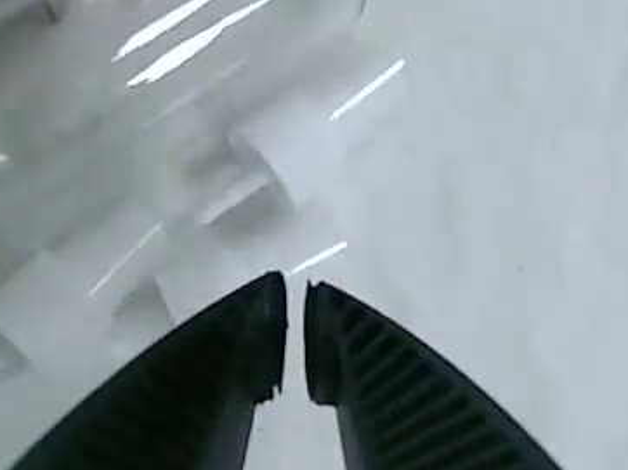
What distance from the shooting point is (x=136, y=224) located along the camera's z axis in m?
0.194

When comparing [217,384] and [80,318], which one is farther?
[80,318]

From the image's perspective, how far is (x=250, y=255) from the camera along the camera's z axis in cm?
19.6

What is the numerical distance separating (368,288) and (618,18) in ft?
0.316

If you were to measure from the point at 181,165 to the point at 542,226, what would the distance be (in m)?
0.092

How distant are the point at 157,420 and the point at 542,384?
119mm

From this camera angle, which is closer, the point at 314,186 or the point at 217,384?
the point at 217,384

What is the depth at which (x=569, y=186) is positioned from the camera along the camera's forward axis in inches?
7.74

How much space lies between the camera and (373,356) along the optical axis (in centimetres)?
12.0

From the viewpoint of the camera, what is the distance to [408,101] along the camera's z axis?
19.6cm

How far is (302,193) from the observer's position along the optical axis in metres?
0.193

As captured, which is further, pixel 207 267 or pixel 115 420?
pixel 207 267

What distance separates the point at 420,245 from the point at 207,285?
0.054 m

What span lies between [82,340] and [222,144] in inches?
2.31

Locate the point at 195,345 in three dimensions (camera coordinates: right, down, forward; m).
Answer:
(-0.018, 0.017, 0.120)

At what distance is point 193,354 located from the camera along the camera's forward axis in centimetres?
11.8

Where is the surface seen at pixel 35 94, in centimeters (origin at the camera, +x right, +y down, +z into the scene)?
(-6.8, -3.4, 19.4)

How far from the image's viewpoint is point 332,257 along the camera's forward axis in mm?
195

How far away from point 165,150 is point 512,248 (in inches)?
3.56

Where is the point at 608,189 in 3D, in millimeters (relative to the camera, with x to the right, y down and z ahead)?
(75, -12, 197)

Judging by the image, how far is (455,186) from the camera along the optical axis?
0.194 meters
